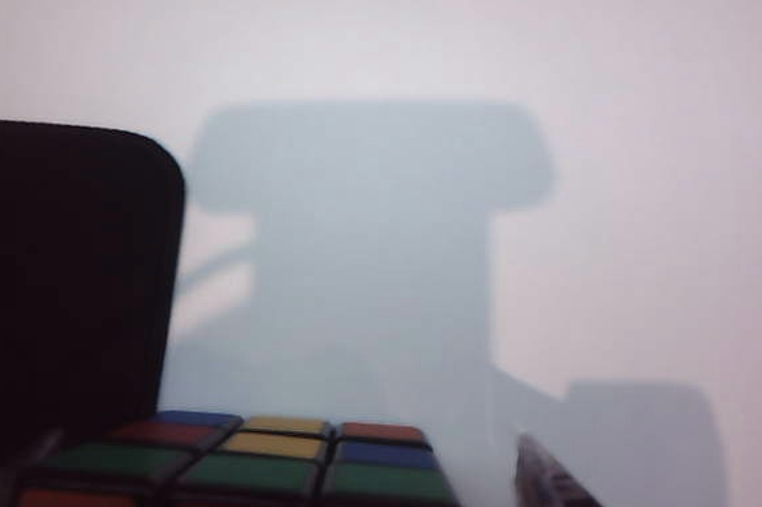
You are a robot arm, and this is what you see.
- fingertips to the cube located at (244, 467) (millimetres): 9
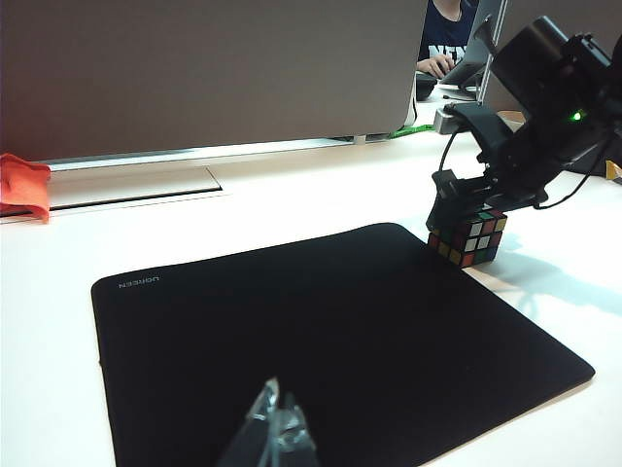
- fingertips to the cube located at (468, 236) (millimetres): 419
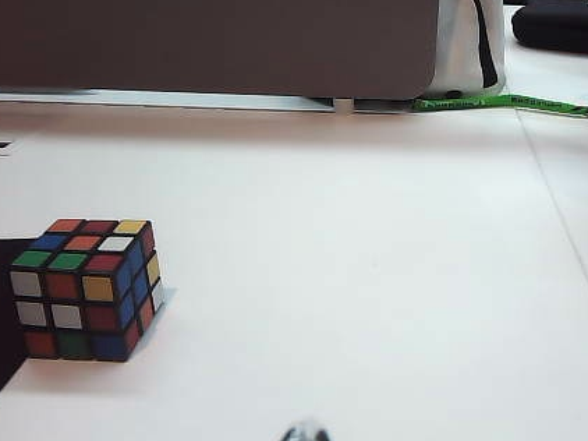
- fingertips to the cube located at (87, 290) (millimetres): 276
